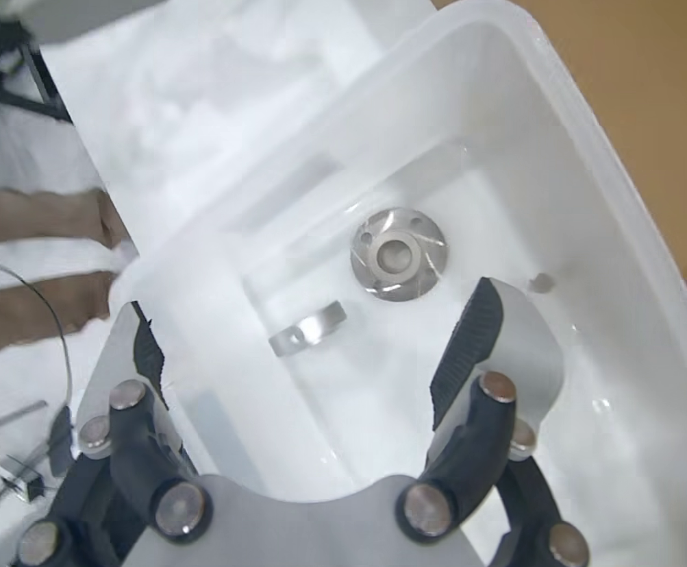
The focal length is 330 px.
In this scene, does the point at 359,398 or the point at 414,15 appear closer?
the point at 414,15

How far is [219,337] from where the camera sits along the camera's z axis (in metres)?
0.255

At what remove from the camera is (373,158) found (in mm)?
207

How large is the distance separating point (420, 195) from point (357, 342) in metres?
0.106

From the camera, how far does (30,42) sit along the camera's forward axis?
87 millimetres

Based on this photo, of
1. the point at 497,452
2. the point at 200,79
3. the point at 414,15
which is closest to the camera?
the point at 497,452

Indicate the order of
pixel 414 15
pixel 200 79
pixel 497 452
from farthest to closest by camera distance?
1. pixel 200 79
2. pixel 414 15
3. pixel 497 452

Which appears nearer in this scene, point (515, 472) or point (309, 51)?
point (515, 472)

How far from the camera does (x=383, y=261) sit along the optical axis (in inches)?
8.25

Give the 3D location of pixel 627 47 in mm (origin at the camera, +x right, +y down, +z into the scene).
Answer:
(151, -123, 161)

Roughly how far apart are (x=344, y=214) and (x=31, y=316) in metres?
0.848

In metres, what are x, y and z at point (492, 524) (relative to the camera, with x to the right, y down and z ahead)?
(0.098, 0.160, 0.227)

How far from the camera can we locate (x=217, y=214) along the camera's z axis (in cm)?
14.4

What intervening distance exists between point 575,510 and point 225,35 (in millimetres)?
393

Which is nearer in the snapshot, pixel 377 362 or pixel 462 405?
pixel 462 405

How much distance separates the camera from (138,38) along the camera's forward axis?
0.228 metres

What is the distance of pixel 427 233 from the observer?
20.4 centimetres

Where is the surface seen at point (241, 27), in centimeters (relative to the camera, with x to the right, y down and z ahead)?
(-7.2, -18.0, 21.1)

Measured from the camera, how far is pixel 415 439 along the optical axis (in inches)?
9.15

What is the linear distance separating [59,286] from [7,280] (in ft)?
1.900

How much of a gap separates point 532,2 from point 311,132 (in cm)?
15.9

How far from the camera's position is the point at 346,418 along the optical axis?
243 mm

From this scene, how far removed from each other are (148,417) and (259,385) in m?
0.190
